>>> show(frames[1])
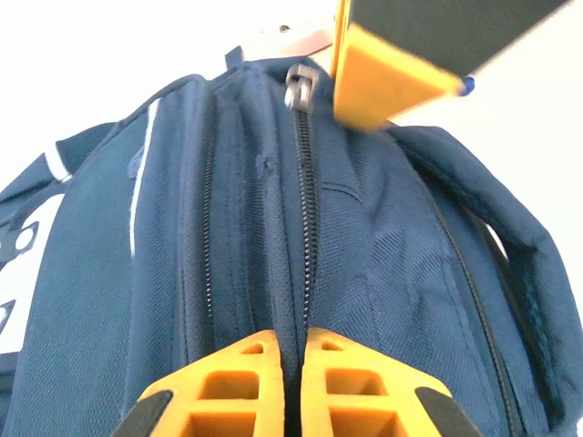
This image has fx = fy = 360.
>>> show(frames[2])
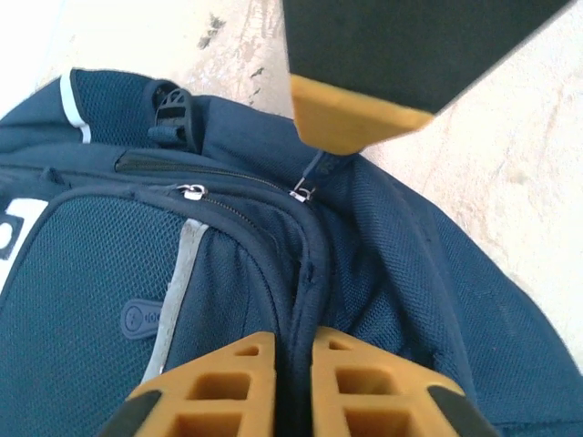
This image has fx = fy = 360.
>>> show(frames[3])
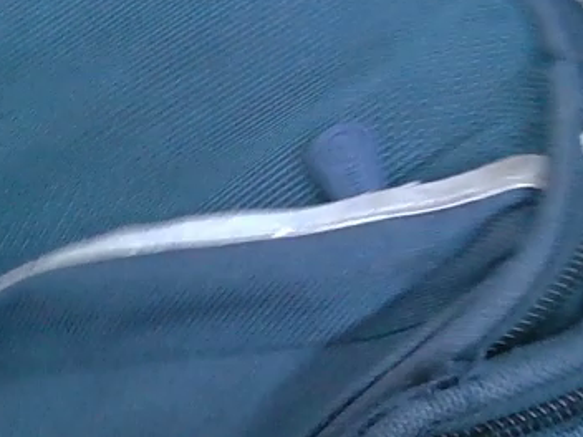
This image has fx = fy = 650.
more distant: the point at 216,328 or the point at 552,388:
the point at 216,328
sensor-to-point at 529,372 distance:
0.09m
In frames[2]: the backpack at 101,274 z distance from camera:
0.13m
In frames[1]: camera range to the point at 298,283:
0.09m
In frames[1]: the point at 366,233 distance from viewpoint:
0.11m
